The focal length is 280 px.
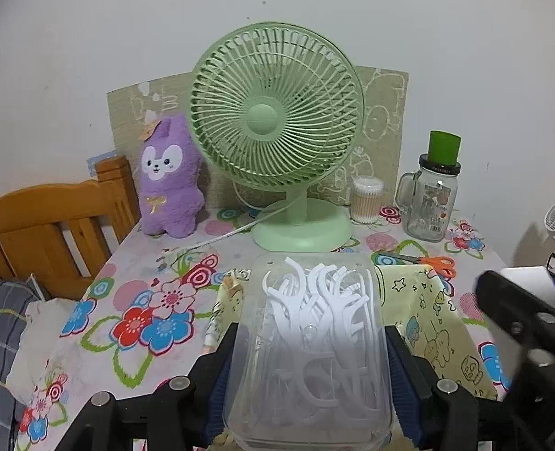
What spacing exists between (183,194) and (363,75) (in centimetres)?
38.7

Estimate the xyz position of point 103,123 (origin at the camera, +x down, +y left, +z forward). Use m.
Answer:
(-0.230, 0.384, 0.506)

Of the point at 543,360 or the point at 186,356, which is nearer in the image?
the point at 543,360

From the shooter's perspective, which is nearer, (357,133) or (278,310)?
(278,310)

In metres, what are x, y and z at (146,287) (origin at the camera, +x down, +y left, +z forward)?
(0.087, 0.200, 0.386)

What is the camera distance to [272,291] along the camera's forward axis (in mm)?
118

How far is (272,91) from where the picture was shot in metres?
0.28

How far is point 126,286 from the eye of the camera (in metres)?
0.39

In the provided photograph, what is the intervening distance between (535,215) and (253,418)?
872 millimetres

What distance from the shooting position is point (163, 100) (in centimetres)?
48.7

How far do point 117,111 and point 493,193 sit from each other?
0.87 m

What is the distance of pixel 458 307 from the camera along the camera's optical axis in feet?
1.00

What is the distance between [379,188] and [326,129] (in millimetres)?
223

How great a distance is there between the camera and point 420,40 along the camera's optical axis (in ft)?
1.31

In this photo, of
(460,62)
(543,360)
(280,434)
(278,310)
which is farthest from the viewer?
(460,62)

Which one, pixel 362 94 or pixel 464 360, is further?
pixel 362 94

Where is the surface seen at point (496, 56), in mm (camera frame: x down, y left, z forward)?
(-382, -436, 379)

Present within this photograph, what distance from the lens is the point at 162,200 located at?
47.1 centimetres

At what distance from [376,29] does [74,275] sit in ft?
3.21

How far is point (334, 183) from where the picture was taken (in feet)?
1.84

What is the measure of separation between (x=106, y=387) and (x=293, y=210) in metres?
0.38

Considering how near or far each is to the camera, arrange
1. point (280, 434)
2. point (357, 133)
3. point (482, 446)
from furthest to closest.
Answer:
point (357, 133)
point (482, 446)
point (280, 434)

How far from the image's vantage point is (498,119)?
0.45m
